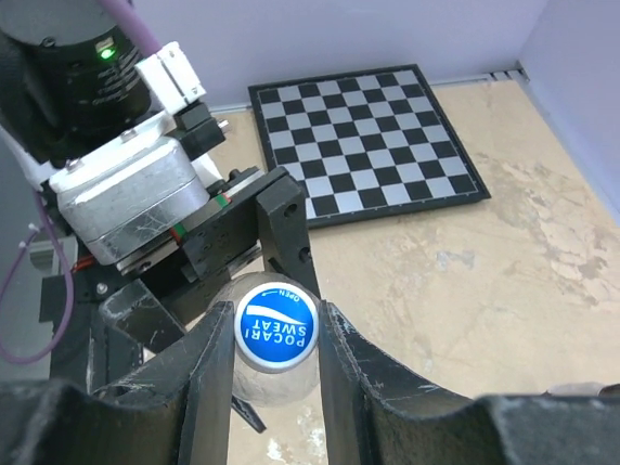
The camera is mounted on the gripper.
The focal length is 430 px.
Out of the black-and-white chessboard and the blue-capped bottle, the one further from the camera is the black-and-white chessboard.
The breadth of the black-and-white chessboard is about 12.3 inches.
